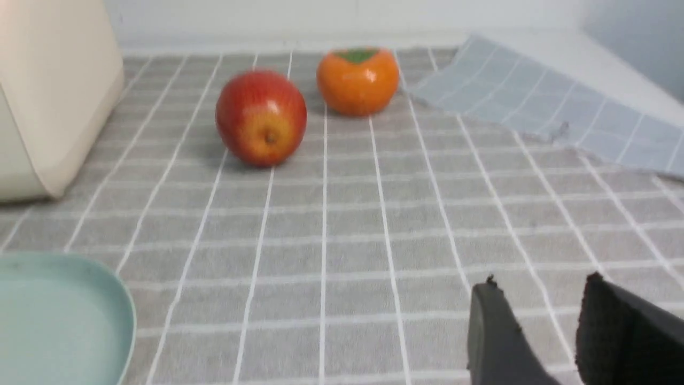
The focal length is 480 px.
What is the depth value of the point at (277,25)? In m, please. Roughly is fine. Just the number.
0.71
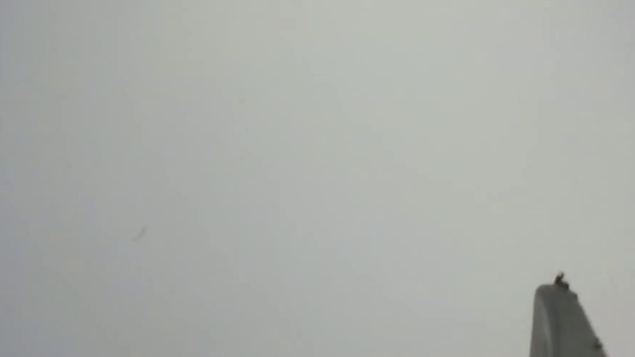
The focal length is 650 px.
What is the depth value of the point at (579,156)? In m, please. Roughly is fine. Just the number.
0.71
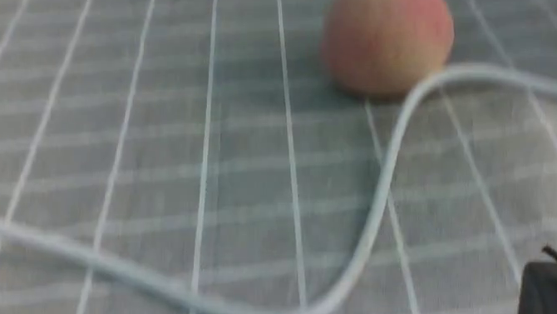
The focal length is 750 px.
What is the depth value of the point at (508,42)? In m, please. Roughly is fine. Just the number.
0.50
